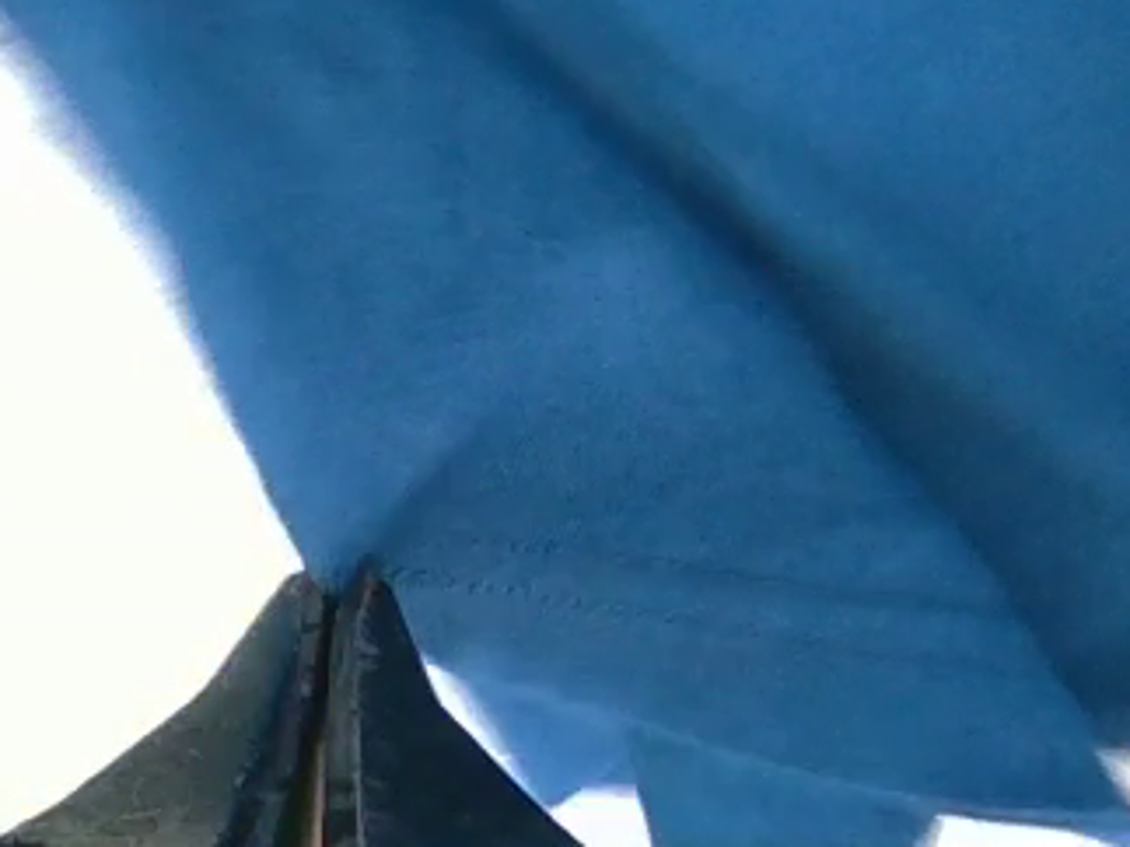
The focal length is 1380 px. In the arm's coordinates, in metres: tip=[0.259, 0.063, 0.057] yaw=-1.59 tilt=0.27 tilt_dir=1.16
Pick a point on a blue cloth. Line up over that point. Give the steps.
Blue cloth: pixel (851, 274)
Where the gripper would land: (402, 427)
Gap right in the picture ~ 0.049 m
Gap up in the picture ~ 0.019 m
Picture right, in the arm's axes = (cos(yaw), sin(yaw)) = (cos(-1.59), sin(-1.59)) = (-0.019, -1.000)
Picture up, in the arm's axes = (-sin(yaw), cos(yaw)) = (1.000, -0.019)
Move = gap right * picture right + gap up * picture up = 0.049 * (-0.019, -1.000) + 0.019 * (1.000, -0.019) = (0.018, -0.049) m
Target = tip + move = (0.259, 0.063) + (0.018, -0.049) = (0.277, 0.014) m
Distance to move = sqrt(0.018**2 + (-0.049)**2) = 0.052 m
Lined up before moving (within 0.02 m)? 0.052 >= 0.02, so no
